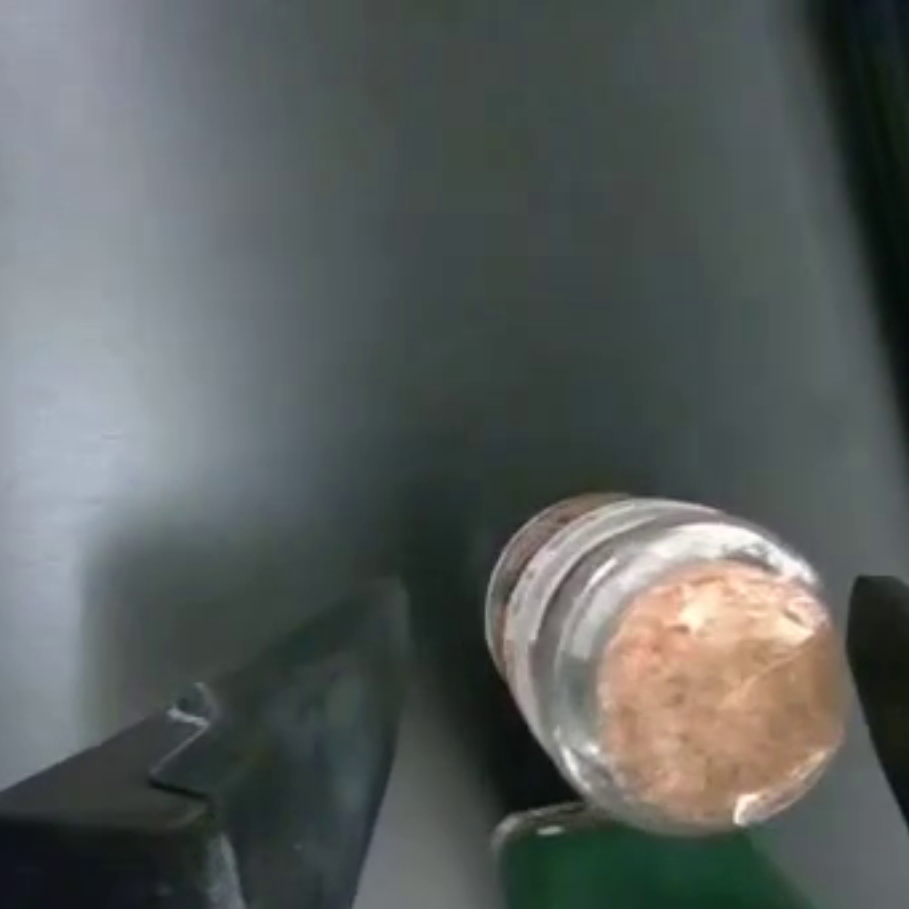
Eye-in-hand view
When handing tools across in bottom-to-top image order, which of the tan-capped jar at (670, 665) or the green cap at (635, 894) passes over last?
the tan-capped jar
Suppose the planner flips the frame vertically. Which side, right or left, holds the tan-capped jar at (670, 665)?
right
